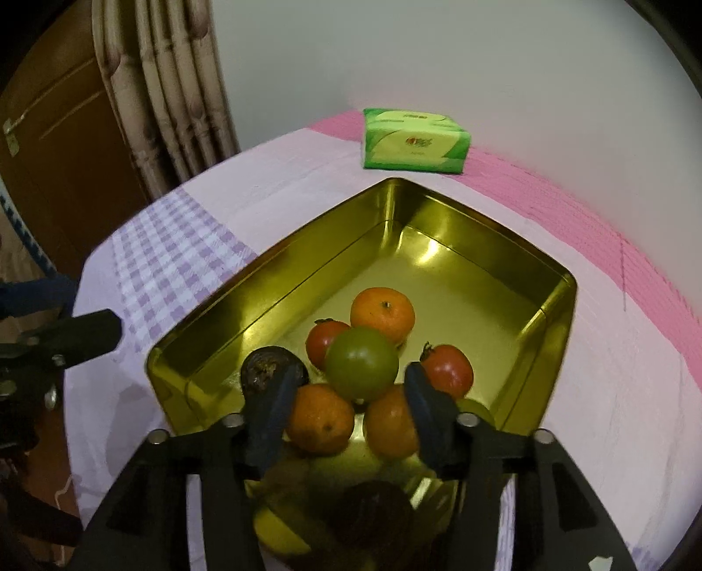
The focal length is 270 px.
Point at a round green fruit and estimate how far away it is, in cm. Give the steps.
Location: (362, 363)
Endpoints: (334, 388), (387, 339)
Size in pixels = √((387 − 334)² + (388 − 339)²) = 72 px
Actual size ≈ 3.4 cm
Distance from the camera = focal length × actual size / size in pixels = 270 × 3.4 / 72 = 12.8 cm
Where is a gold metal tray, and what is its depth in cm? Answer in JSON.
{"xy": [483, 292], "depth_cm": 19.4}
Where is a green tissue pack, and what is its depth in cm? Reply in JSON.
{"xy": [400, 139], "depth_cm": 27.7}
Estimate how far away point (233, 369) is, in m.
0.16
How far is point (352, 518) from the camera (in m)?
0.10
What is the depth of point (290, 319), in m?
0.18
